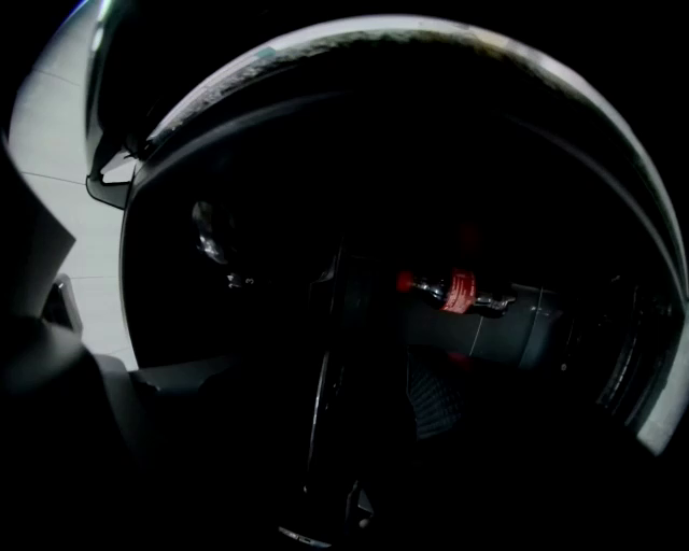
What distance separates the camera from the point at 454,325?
0.239 m

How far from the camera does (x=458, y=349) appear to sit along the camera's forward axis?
23.3cm

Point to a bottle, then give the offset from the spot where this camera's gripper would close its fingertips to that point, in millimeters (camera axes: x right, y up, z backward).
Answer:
(459,291), offset (137, 31, -55)

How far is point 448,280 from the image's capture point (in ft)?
0.552

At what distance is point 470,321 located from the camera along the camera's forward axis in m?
0.227

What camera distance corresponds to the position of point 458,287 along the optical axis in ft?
0.530

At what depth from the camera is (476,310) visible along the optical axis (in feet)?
0.561

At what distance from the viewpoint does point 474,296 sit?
0.519 ft
